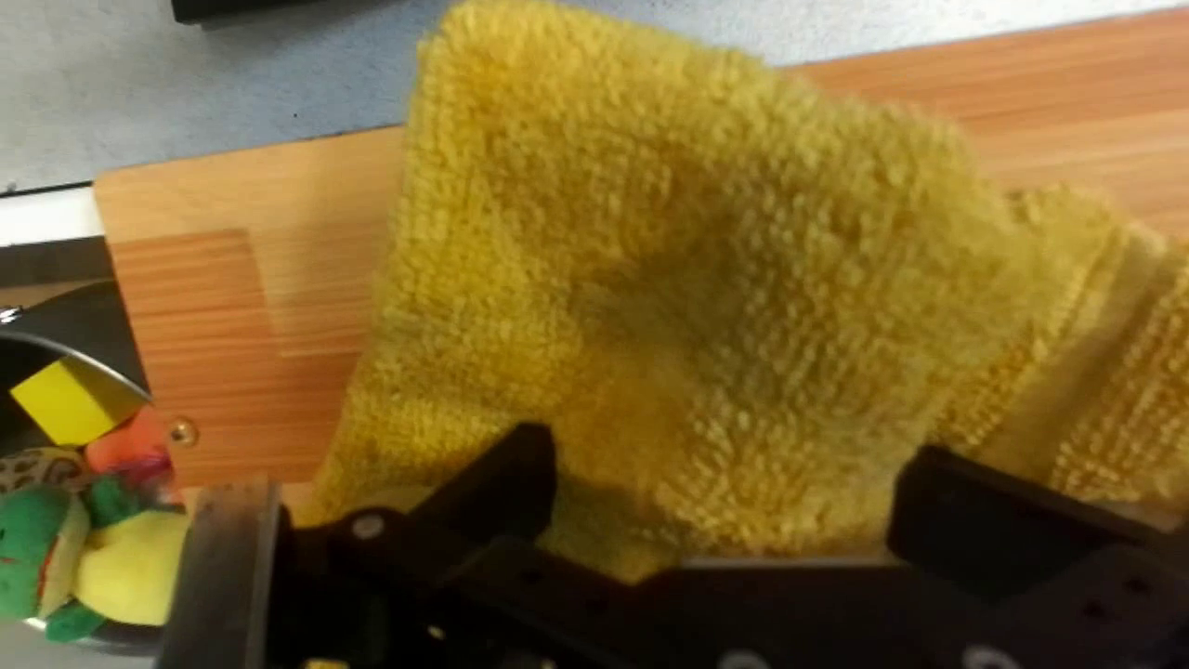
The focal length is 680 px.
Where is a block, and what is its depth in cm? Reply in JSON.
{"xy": [70, 401], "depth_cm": 24.6}
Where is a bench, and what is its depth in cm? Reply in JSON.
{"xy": [213, 345], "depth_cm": 15.8}
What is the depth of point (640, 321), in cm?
12.2
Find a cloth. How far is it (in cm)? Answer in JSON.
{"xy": [650, 307], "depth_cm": 12.1}
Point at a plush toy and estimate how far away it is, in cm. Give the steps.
Position in the image: (136, 568)
Opposite edges: (94, 482), (94, 631)
Apparent size = 631 - 482 = 149 px
Actual size: about 4.9 cm
Depth = focal length * actual size / apparent size = 680 * 4.9 / 149 = 22.4 cm
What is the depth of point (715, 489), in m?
0.119
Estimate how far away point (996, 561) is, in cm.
11.2
